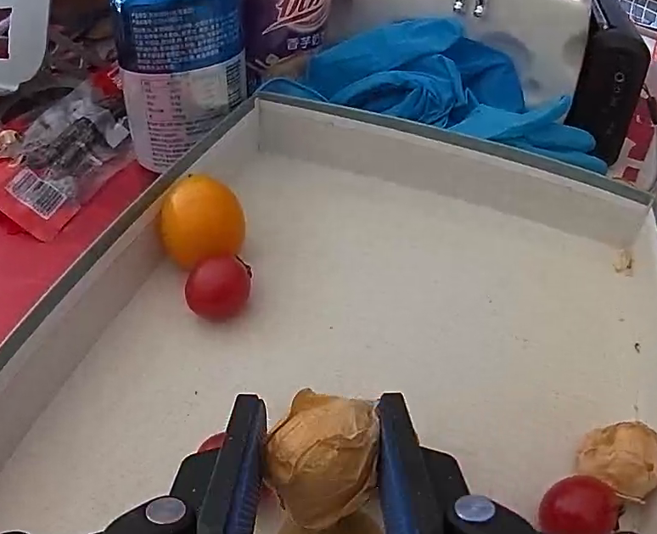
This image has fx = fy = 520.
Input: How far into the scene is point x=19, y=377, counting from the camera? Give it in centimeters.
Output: roughly 14.3 cm
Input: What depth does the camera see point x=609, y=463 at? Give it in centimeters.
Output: roughly 13.4 cm
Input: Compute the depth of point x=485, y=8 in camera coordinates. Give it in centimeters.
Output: roughly 25.8 cm
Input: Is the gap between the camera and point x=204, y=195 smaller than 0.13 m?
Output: no
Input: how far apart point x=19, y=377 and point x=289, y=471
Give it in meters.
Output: roughly 0.100 m
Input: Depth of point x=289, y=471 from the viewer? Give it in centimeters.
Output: roughly 10.1 cm
